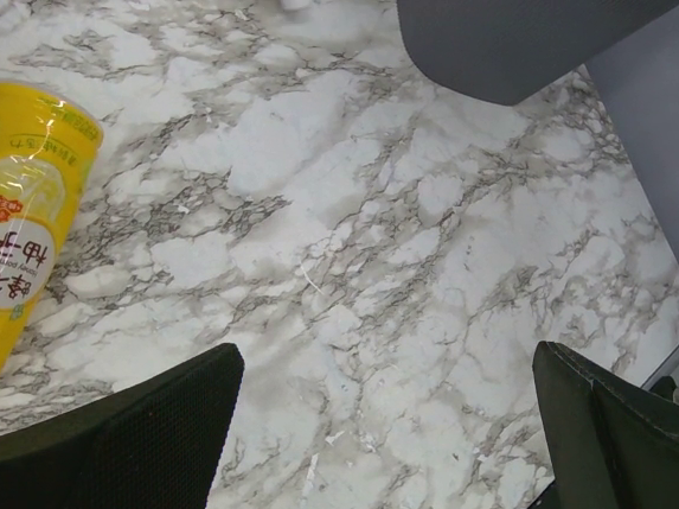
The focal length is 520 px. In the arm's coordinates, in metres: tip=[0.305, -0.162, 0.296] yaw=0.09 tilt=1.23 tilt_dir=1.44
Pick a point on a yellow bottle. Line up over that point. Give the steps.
Yellow bottle: at (17, 172)
Where the gripper would land: (197, 410)
Gap right in the image ≈ -0.127 m
Gap up in the image ≈ 0.126 m
Image right, in the arm's axes = (cos(yaw), sin(yaw)) = (cos(0.09), sin(0.09)) = (0.996, 0.090)
Image up, in the arm's axes = (-sin(yaw), cos(yaw)) = (-0.090, 0.996)
Move = gap right × image right + gap up × image up = -0.127 × (0.996, 0.090) + 0.126 × (-0.090, 0.996) = (-0.138, 0.114) m
Goal = tip + move = (0.305, -0.162) + (-0.138, 0.114) = (0.167, -0.048) m
Length of the move = √((-0.138)² + 0.114²) = 0.179 m
Lined up before the move (within 0.02 m)? 0.179 ≥ 0.02, so no
